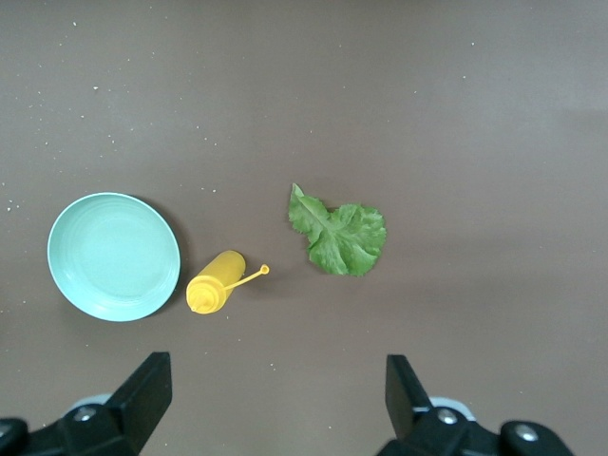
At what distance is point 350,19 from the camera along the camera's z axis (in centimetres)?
51.3

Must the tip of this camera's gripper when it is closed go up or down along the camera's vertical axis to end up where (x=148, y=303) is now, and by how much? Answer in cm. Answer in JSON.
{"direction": "down", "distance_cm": 5.4}

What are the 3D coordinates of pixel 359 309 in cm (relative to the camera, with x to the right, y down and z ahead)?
(8.4, 12.6, 58.4)

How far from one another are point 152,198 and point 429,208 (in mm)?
421

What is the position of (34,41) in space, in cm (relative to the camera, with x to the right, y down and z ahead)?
(-38.7, -26.8, 51.9)

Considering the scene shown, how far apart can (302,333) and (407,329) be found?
168 millimetres

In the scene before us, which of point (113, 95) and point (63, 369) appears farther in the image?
point (63, 369)

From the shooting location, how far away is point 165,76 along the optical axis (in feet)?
1.726

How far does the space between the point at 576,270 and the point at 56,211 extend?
2.668ft

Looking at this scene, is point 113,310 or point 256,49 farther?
point 113,310

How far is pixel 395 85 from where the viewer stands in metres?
0.528

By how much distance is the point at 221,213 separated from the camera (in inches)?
22.01

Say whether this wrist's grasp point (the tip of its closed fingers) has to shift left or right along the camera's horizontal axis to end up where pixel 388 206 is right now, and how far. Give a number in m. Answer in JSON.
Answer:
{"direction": "right", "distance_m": 0.134}

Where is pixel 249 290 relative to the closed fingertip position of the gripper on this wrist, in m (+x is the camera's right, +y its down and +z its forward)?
(-0.079, 0.035, 0.416)

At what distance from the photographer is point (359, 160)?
546mm

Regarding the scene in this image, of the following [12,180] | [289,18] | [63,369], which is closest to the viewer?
[289,18]

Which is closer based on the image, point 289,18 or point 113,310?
point 289,18

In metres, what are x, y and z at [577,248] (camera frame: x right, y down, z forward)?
(0.421, 0.029, 0.567)

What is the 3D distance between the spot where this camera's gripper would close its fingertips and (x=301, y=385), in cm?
48.5

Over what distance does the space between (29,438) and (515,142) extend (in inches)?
24.18

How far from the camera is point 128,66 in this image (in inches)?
20.63

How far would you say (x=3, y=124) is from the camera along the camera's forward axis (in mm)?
538

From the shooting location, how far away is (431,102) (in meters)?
0.531

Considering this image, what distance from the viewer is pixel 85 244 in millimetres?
562

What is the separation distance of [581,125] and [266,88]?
0.466m

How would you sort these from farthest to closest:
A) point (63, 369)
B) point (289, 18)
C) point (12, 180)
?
point (63, 369)
point (12, 180)
point (289, 18)

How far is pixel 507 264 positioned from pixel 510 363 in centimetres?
16.9
